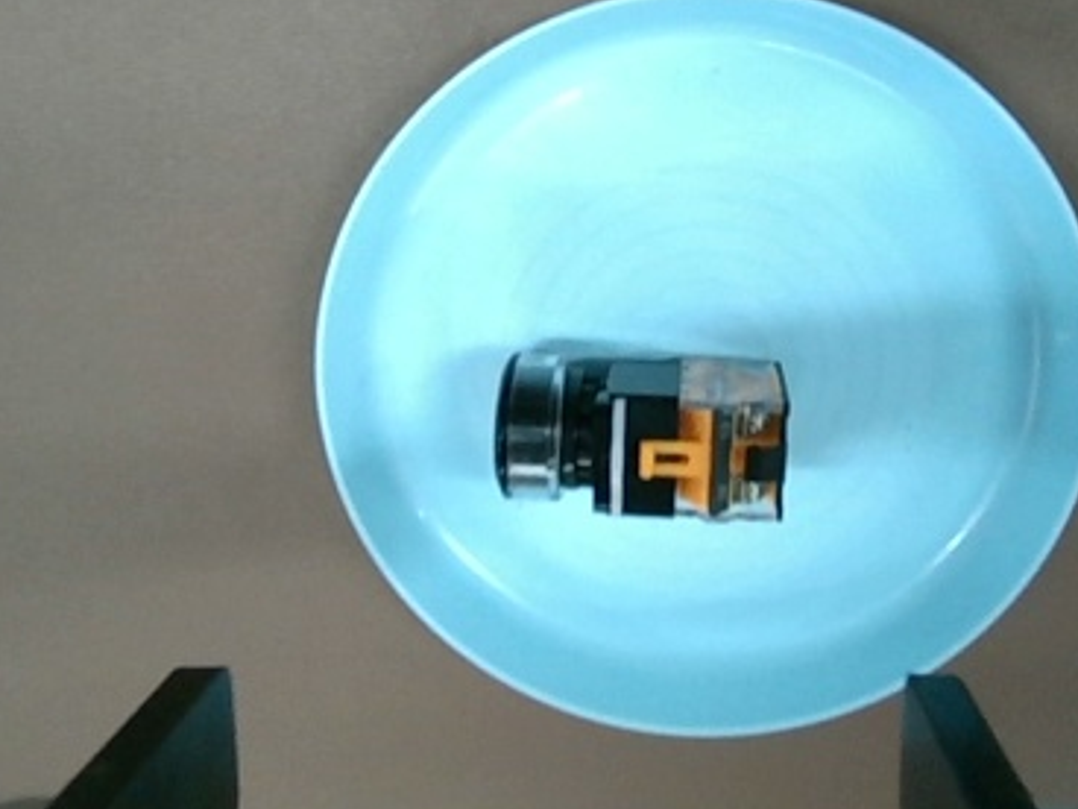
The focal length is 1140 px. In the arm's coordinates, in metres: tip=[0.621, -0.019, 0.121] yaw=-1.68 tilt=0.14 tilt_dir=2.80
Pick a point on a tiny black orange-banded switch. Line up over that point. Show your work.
Tiny black orange-banded switch: at (651, 438)
Going straight down, the gripper lands at: (605, 492)
Offset right in the picture ~ 0.010 m
Offset up in the picture ~ 0.012 m
Picture right, in the arm's axes = (cos(yaw), sin(yaw)) = (cos(-1.68), sin(-1.68)) = (-0.109, -0.994)
Picture up, in the arm's axes = (-sin(yaw), cos(yaw)) = (0.994, -0.109)
Move = offset right * picture right + offset up * picture up = 0.010 * (-0.109, -0.994) + 0.012 * (0.994, -0.109) = (0.011, -0.011) m
Target = tip + move = (0.621, -0.019) + (0.011, -0.011) = (0.632, -0.030) m
Distance to move = sqrt(0.011**2 + (-0.011)**2) = 0.016 m
Lined up before the move (within 0.02 m)? 0.016 < 0.02, so yes
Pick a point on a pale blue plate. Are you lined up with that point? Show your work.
Pale blue plate: at (985, 203)
Going straight down, the gripper lands at: (605, 492)
Offset right in the picture ~ 0.088 m
Offset up in the picture ~ 0.060 m
Picture right, in the arm's axes = (cos(yaw), sin(yaw)) = (cos(-1.68), sin(-1.68)) = (-0.109, -0.994)
Picture up, in the arm's axes = (-sin(yaw), cos(yaw)) = (0.994, -0.109)
Move = offset right * picture right + offset up * picture up = 0.088 * (-0.109, -0.994) + 0.060 * (0.994, -0.109) = (0.050, -0.094) m
Target = tip + move = (0.621, -0.019) + (0.050, -0.094) = (0.671, -0.113) m
Distance to move = sqrt(0.050**2 + (-0.094)**2) = 0.106 m
Lined up (within 0.02 m)? 0.106 >= 0.02, so no
